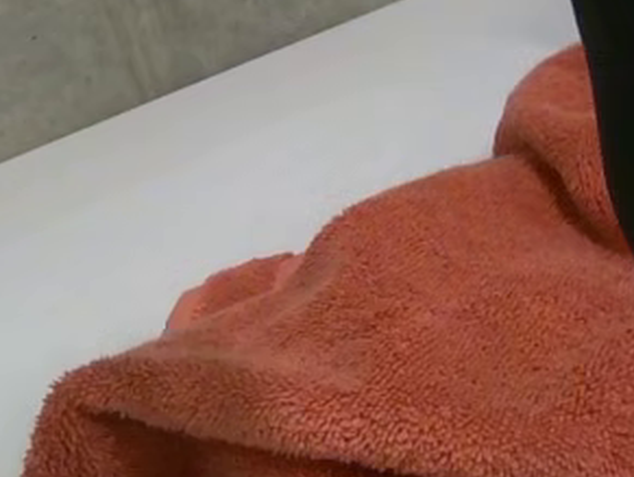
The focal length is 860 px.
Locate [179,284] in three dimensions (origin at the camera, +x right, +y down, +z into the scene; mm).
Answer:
(-74, 24, 456)

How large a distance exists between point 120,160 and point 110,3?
0.16 m

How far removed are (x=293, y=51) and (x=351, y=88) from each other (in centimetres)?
13.5

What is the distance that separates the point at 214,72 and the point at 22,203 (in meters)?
0.24

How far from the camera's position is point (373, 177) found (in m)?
0.51

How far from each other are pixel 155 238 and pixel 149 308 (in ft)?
0.25

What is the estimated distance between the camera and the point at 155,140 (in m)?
0.65

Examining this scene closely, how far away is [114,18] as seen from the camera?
70.5 cm

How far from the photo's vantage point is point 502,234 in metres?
0.31

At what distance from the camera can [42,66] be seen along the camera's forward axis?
689 millimetres

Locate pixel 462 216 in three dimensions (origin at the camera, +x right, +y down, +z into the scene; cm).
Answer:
(5.3, -0.9, 31.9)

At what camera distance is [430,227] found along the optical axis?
311 mm

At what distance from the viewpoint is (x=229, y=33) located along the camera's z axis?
30.03 inches

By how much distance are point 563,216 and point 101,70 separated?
496 mm

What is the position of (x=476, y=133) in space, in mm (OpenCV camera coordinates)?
(96, -65, 529)

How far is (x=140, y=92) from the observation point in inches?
29.07

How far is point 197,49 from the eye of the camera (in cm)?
75.2
